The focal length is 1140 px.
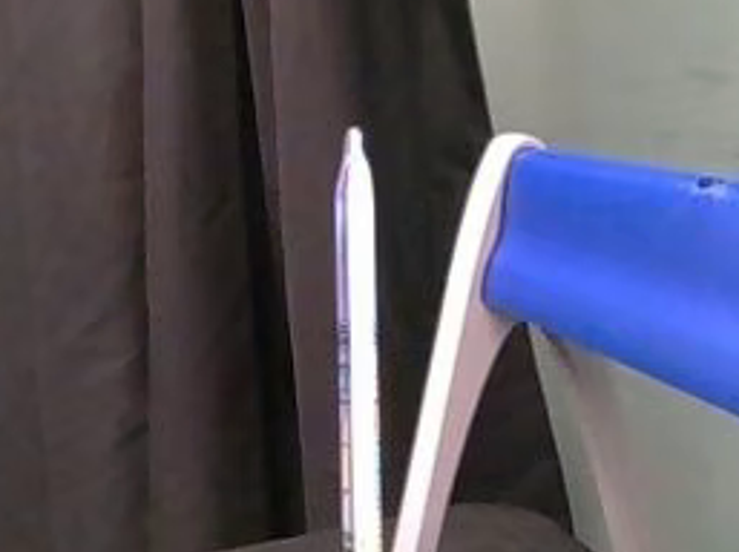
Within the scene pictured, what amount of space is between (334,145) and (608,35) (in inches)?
13.86

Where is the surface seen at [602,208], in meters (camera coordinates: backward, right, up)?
(-0.423, 0.085, 0.025)

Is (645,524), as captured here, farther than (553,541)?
No

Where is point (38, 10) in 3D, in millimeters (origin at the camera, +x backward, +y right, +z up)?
(-1097, -330, 266)

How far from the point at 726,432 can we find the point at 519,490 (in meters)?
0.226

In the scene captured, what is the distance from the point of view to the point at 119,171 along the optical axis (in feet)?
3.549

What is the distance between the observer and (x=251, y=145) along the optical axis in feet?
3.312

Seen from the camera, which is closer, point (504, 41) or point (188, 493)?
point (188, 493)

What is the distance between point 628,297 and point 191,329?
670mm

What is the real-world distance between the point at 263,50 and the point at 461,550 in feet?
1.437

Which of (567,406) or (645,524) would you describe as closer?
(645,524)

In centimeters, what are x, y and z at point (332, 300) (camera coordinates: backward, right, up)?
(-89.9, -3.1, -1.8)

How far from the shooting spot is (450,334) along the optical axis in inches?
20.01

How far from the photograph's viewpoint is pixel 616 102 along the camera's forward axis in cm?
109.1

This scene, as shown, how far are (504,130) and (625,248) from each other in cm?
92.8

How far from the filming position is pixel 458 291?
505 millimetres

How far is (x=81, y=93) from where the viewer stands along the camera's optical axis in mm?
1086

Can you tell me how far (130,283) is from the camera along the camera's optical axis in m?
1.096

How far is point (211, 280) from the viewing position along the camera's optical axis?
3.341 feet

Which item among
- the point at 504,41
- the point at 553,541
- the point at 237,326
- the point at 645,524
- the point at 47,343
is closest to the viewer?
the point at 645,524

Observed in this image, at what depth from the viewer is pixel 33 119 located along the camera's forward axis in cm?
111.6

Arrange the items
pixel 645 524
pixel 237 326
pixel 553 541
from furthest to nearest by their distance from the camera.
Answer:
pixel 237 326 > pixel 553 541 > pixel 645 524

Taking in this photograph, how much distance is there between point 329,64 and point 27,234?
1.415ft
